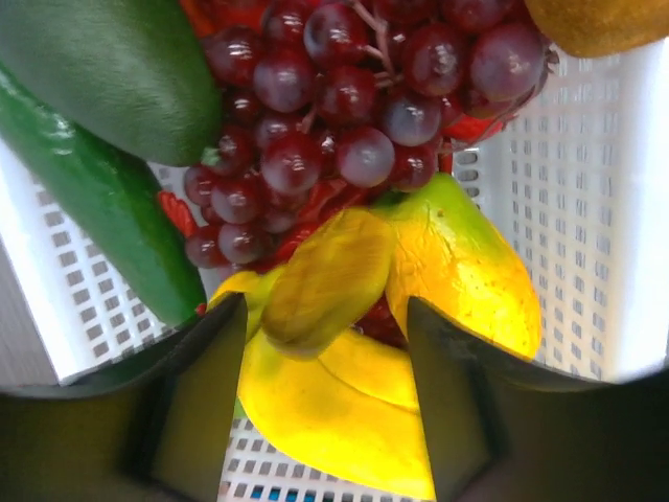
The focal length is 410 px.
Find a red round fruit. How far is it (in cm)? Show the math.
Position in the image: (435, 51)
Edges: (402, 59), (466, 59)
Size in pixels = 466 - 402 = 64 px
Real size: about 1.9 cm
Distance = focal length * real size / size in pixels = 410 * 1.9 / 64 = 12.2 cm
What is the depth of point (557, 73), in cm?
15.2
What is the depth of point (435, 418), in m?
0.109
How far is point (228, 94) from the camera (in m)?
0.142
